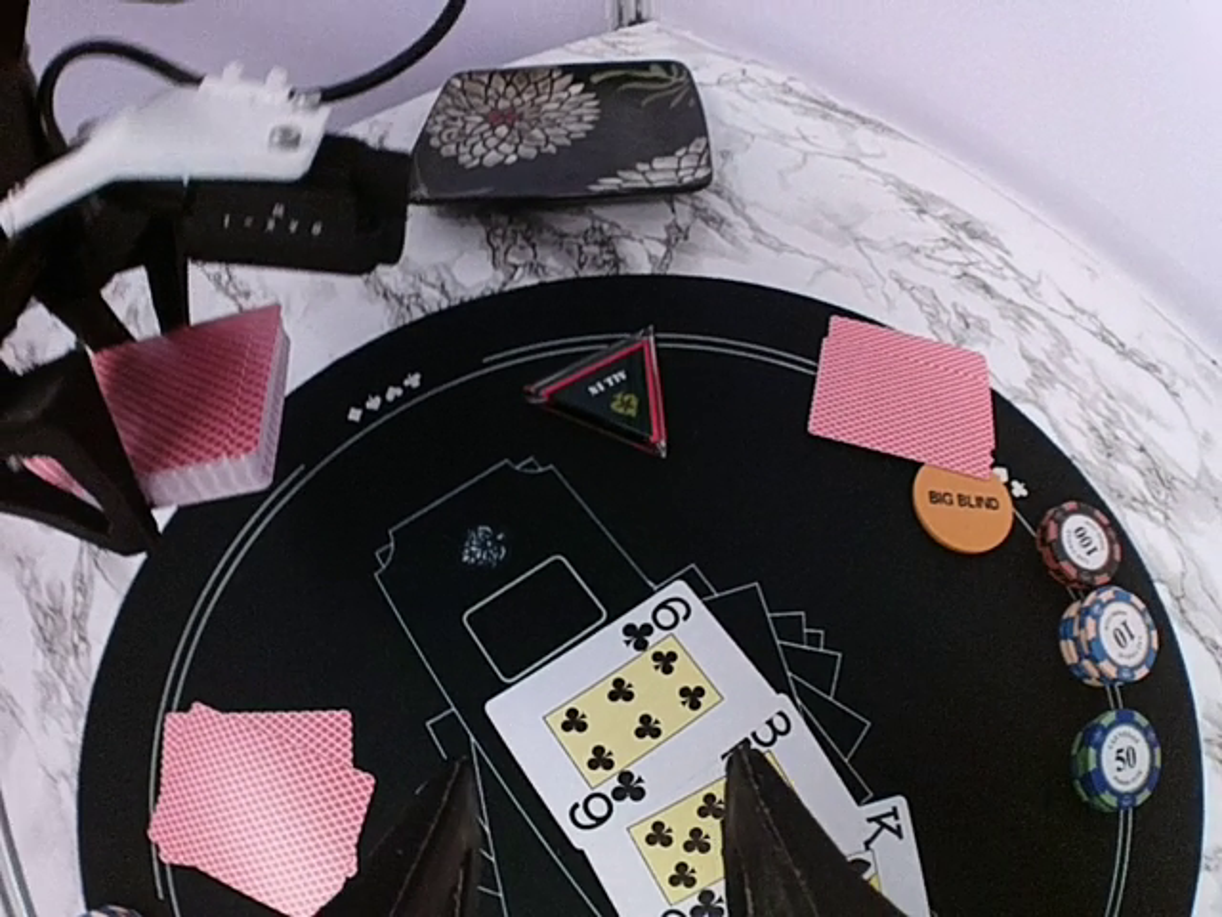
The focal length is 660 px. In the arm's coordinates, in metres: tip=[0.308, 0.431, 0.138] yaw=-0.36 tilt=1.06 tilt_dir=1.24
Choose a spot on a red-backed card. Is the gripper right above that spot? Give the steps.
Red-backed card: at (905, 396)
Spot straight below the gripper: (619, 825)
Gap right in the picture ≈ 0.141 m
Gap up in the picture ≈ 0.176 m
Picture right, in the arm's axes = (cos(yaw), sin(yaw)) = (cos(-0.36), sin(-0.36)) = (0.936, -0.352)
Picture up, in the arm's axes = (-sin(yaw), cos(yaw)) = (0.352, 0.936)
Move = gap right × picture right + gap up × picture up = 0.141 × (0.936, -0.352) + 0.176 × (0.352, 0.936) = (0.194, 0.115) m
Goal = tip + move = (0.308, 0.431) + (0.194, 0.115) = (0.502, 0.546) m
Distance to move = √(0.194² + 0.115²) = 0.226 m
Lined up (within 0.02 m)? 0.226 ≥ 0.02, so no
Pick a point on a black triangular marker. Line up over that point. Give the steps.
Black triangular marker: at (608, 390)
Spot straight below the gripper: (619, 825)
Gap right in the picture ≈ 0.000 m
Gap up in the picture ≈ 0.179 m
Picture right, in the arm's axes = (cos(yaw), sin(yaw)) = (cos(-0.36), sin(-0.36)) = (0.936, -0.352)
Picture up, in the arm's axes = (-sin(yaw), cos(yaw)) = (0.352, 0.936)
Move = gap right × picture right + gap up × picture up = 0.000 × (0.936, -0.352) + 0.179 × (0.352, 0.936) = (0.063, 0.168) m
Goal = tip + move = (0.308, 0.431) + (0.063, 0.168) = (0.371, 0.599) m
Distance to move = √(0.063² + 0.168²) = 0.179 m
Lined up to begin with (within 0.02 m)? 0.179 ≥ 0.02, so no
